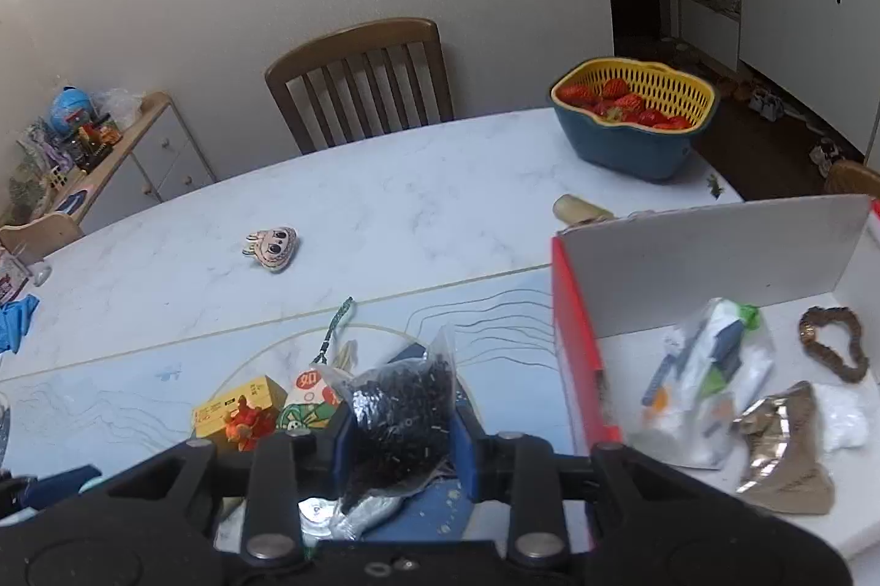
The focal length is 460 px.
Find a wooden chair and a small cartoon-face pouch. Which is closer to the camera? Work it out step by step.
Wooden chair: at (361, 74), depth ≈ 111.2 cm
Small cartoon-face pouch: at (273, 248), depth ≈ 46.1 cm
Depths: 46.1 < 111.2
Answer: small cartoon-face pouch
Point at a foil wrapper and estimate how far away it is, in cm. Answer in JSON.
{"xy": [785, 441], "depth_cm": 18.9}
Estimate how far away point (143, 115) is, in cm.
105.9
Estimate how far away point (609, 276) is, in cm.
27.6
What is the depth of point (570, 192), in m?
0.439
